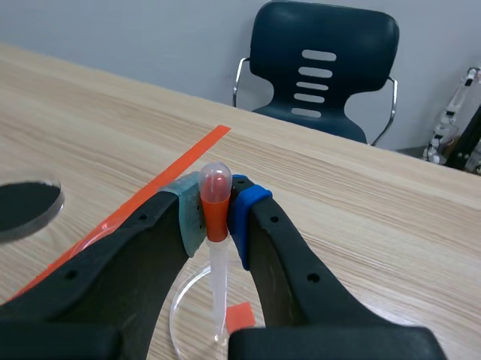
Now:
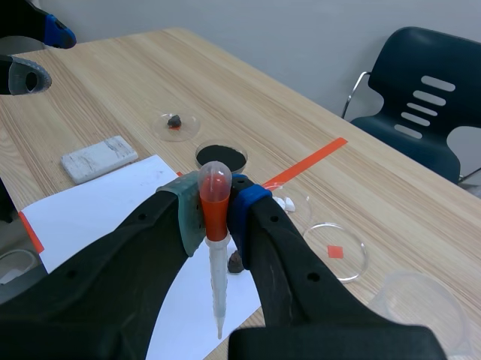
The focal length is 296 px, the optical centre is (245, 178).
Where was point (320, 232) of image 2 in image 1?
[207, 287]
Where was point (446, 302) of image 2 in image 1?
[443, 340]
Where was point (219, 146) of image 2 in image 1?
[16, 184]
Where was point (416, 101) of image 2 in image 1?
[304, 78]
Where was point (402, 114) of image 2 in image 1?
[295, 96]
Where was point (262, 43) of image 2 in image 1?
[119, 50]
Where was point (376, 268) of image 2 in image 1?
hidden
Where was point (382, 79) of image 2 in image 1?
[263, 61]
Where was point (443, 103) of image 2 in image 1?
[330, 74]
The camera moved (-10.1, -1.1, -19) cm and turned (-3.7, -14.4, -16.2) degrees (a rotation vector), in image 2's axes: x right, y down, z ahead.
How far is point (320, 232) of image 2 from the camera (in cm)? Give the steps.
Match in image 1: (207, 287)
Lens distortion: small
Without the rotation = (207, 287) rotated by (3.7, 14.4, 16.2) degrees = (255, 261)
Parallax in x = 255 − 320 = -65 px
Pixels from centre = 255 − 245 = 10 px
Depth = (focal length × move right − pixels from centre × move ahead) ÷ parallax = (296 × (-10.1) − 10 × (-19)) ÷ (-65) = (-2989.6 − (-190)) ÷ (-65) = -2799.6 ÷ (-65) = 43.1 cm
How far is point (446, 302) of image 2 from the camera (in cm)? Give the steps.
Match in image 1: (443, 340)
Lens distortion: small
Without the rotation = (443, 340) rotated by (3.7, 14.4, 16.2) degrees = (495, 414)
Parallax in y = 414 − 302 = 112 px
Pixels from centre = 414 − 178 = 236 px
Depth = (focal length × move down − pixels from centre × move ahead) ÷ parallax = (296 × (-1.1) − 236 × (-19)) ÷ 112 = (-325.6 − (-4484)) ÷ 112 = 4158.4 ÷ 112 = 37.1 cm
